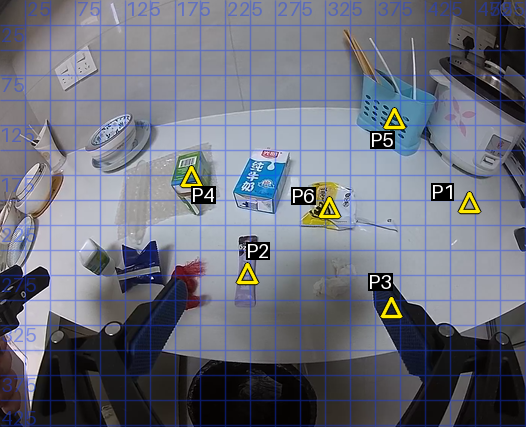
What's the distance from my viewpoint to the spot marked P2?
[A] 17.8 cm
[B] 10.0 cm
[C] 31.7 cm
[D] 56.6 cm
[C]

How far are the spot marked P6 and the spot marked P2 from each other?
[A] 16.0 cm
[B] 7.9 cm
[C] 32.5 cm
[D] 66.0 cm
[A]

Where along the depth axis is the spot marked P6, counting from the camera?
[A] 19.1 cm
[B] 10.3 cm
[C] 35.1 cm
[C]

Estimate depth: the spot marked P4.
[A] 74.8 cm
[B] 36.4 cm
[B]

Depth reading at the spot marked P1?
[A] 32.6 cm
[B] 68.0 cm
[A]

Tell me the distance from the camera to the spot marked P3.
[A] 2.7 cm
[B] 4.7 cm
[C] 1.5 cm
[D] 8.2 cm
[D]

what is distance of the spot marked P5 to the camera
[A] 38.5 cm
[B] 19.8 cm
[A]

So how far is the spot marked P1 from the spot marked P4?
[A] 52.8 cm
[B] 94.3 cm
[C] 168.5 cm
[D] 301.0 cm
[A]

